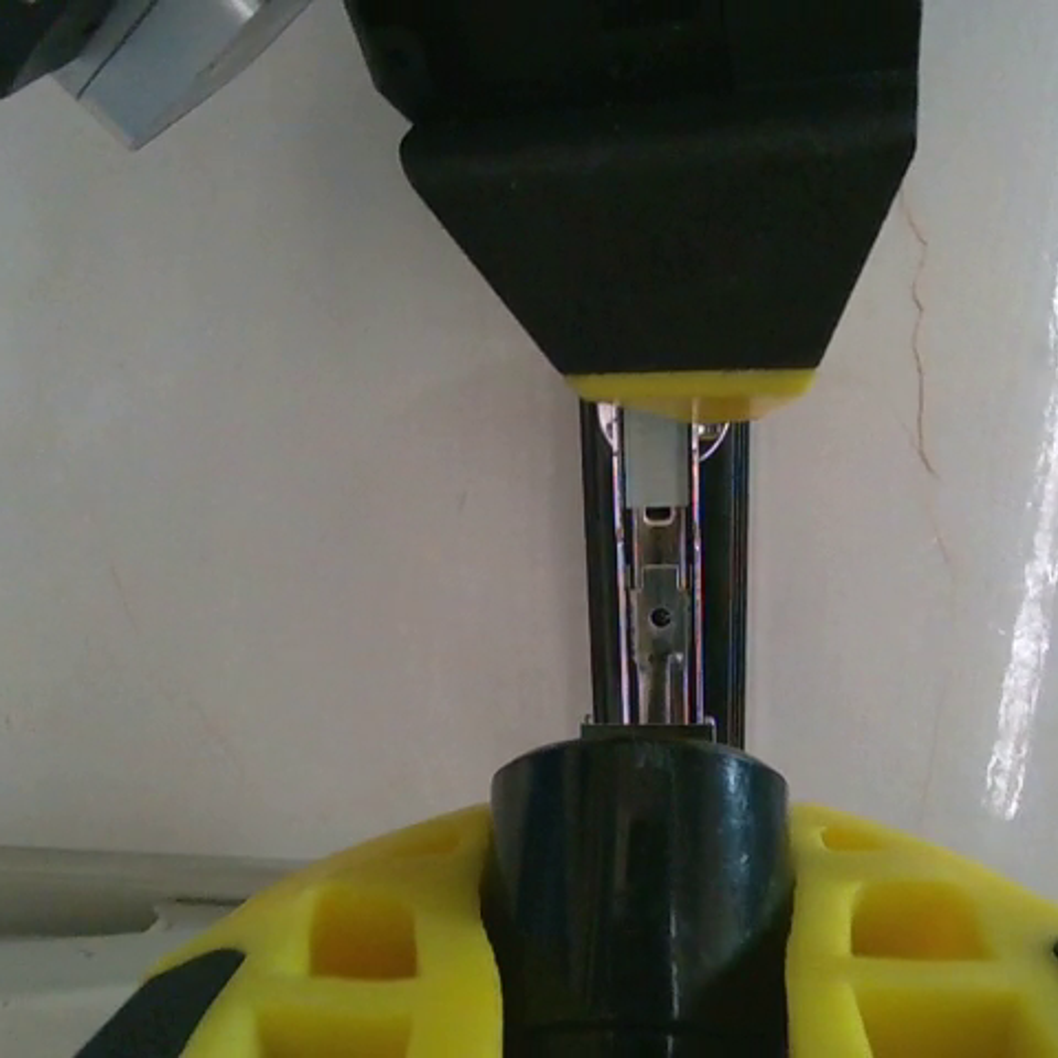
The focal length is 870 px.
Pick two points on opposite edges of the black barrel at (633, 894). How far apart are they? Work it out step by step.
Actual span ≈ 2.6 cm
Edge pixels: (483, 894), (792, 894)
Span in pixels = 792 − 483 = 309 px
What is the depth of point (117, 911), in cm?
20.8
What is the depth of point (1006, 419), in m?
0.19
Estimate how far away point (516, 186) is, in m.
0.10
